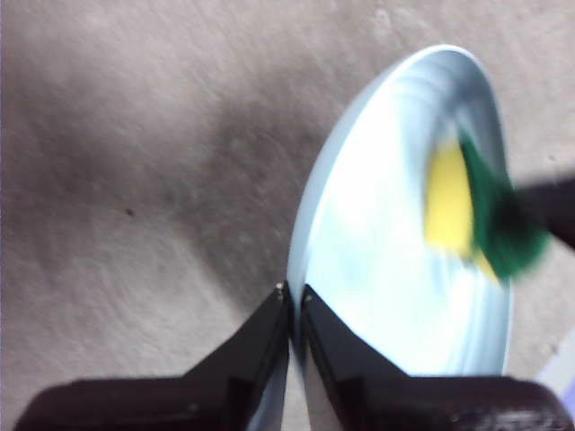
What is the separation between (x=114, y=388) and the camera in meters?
0.056

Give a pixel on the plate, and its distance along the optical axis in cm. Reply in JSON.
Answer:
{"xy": [386, 270], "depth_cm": 17.9}

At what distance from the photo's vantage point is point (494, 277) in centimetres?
21.2

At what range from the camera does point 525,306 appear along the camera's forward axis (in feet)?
1.123

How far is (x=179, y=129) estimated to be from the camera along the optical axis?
0.699 feet

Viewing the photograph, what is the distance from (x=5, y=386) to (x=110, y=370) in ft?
0.134

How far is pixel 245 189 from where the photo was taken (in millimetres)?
230

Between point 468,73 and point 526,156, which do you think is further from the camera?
point 526,156

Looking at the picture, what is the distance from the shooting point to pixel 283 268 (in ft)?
0.769

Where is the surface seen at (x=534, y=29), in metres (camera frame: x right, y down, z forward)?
(0.228, -0.178, 0.389)

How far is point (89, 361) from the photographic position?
0.184 meters

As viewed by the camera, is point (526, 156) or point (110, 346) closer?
point (110, 346)

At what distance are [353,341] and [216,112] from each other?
0.545ft

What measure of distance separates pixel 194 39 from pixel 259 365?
19.2 centimetres

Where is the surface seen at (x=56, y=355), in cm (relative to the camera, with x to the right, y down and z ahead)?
(-10.4, 6.1, 17.9)

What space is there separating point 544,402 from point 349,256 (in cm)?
10.8

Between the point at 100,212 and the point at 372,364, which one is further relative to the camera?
the point at 100,212

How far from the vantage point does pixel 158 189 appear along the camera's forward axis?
8.12 inches
